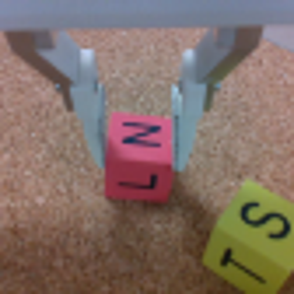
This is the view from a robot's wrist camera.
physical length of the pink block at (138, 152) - 4.4 centimetres
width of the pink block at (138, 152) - 3.1 centimetres
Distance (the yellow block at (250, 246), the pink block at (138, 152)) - 6.8 centimetres
